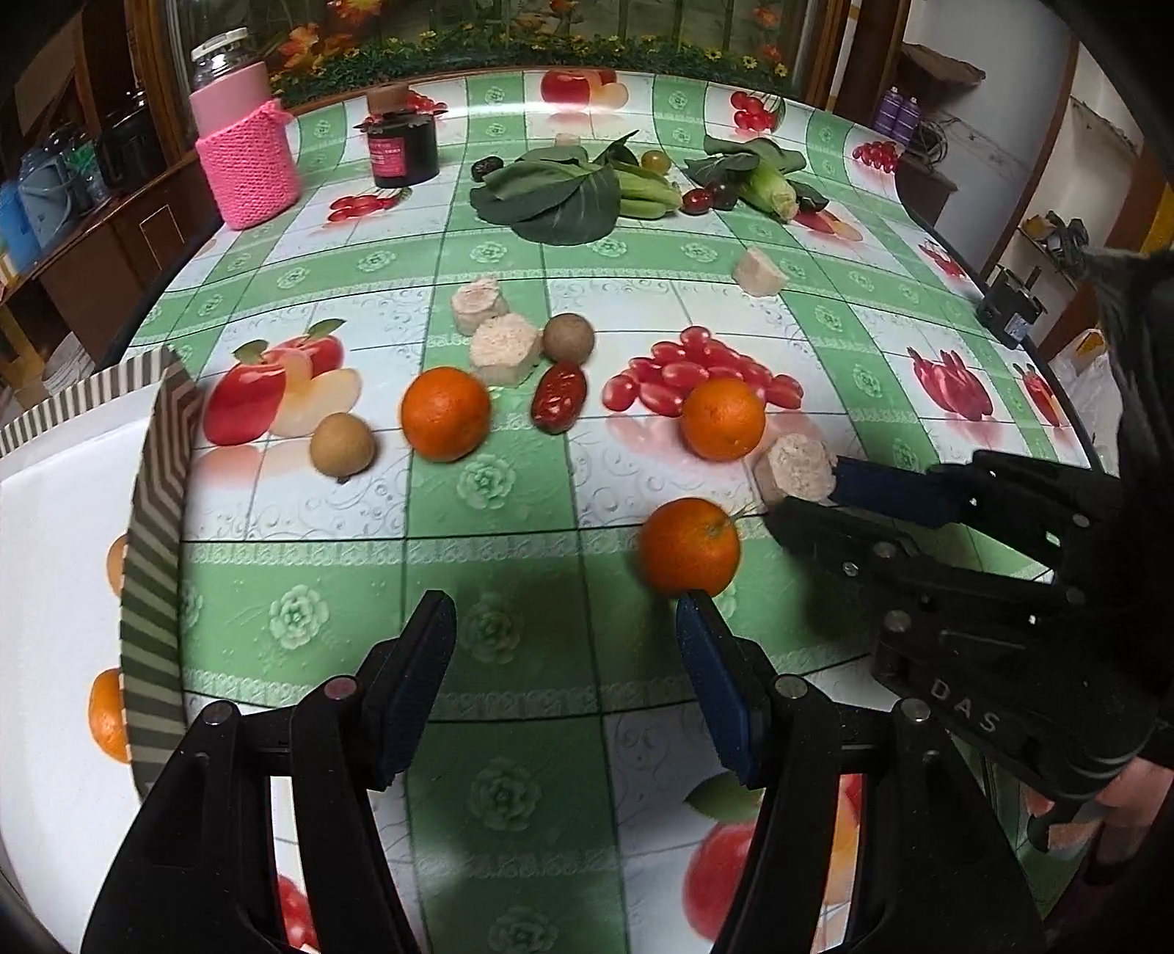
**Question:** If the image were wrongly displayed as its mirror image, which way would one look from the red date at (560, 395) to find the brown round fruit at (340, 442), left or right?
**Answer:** Right.

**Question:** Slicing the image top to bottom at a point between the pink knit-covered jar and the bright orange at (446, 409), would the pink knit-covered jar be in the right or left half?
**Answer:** Left.

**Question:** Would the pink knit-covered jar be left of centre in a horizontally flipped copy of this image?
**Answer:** No.

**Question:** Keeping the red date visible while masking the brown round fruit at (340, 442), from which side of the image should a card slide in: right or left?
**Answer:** Left.

